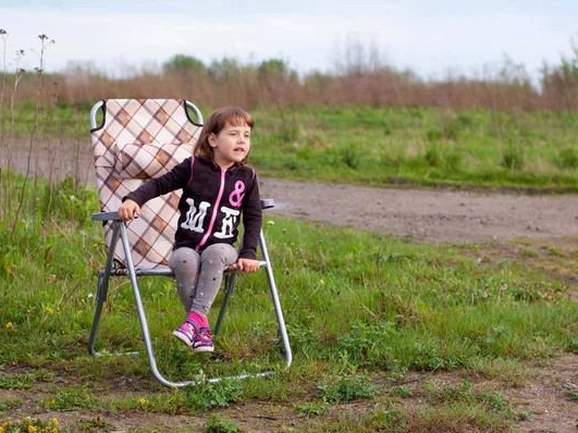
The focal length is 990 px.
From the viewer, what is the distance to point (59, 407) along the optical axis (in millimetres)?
4268

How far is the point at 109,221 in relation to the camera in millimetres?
5279

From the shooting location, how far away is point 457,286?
6583 millimetres

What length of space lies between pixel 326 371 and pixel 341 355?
180 millimetres

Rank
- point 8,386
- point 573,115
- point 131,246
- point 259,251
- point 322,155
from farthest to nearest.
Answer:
point 573,115
point 322,155
point 259,251
point 131,246
point 8,386

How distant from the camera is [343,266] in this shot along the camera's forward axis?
7068mm

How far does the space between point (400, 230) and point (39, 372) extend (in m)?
4.81

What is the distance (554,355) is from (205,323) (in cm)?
197

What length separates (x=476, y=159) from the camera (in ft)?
44.0

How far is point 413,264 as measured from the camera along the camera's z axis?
709 cm

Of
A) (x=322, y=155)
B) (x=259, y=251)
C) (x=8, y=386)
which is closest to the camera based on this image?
(x=8, y=386)

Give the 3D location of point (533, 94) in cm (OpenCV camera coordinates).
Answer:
(490, -245, 1972)

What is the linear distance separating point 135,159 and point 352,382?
71.0 inches

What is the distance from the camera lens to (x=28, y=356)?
5.06m

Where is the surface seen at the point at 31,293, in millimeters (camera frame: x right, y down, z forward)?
(-1503, 447, 5763)

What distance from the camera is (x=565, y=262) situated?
7866 millimetres

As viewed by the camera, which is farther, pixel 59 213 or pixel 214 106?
pixel 214 106

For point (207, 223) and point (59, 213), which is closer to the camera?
point (207, 223)

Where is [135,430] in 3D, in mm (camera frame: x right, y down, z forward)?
(-618, 862, 3982)

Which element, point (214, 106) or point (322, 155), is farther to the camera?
point (214, 106)

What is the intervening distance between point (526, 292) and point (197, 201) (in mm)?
2701

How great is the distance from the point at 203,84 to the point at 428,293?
1426 cm

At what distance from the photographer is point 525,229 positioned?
9315 millimetres
